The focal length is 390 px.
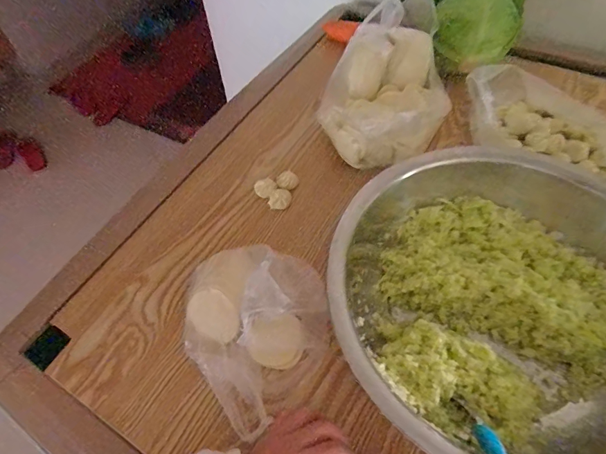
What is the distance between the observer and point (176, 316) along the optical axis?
0.453 metres

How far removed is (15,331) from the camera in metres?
0.462

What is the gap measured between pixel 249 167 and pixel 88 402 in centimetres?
36.4

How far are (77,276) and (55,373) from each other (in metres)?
0.122

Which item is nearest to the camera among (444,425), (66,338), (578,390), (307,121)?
(444,425)

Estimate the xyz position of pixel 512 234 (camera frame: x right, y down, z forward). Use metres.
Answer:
(0.237, 0.008, 0.454)

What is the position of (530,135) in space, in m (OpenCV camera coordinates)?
(0.308, -0.124, 0.542)

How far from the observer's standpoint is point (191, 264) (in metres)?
0.497

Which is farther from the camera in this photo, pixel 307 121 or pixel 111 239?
pixel 307 121

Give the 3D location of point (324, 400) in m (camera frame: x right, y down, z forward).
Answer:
(0.021, 0.174, 0.396)

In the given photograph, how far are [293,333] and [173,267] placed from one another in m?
0.188

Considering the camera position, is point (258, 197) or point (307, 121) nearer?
point (258, 197)

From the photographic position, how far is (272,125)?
64.9 centimetres

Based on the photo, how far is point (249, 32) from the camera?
42.93 inches

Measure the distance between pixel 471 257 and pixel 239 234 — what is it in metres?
0.286

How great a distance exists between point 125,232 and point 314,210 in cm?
26.2

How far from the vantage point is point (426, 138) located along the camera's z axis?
1.832ft

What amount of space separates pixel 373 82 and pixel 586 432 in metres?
0.470

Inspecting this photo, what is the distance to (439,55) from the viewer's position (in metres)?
0.639

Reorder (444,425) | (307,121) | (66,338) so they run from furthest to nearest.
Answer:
1. (307,121)
2. (66,338)
3. (444,425)

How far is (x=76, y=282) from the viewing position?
0.489 metres

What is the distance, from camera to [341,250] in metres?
0.392

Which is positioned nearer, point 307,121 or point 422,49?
point 422,49
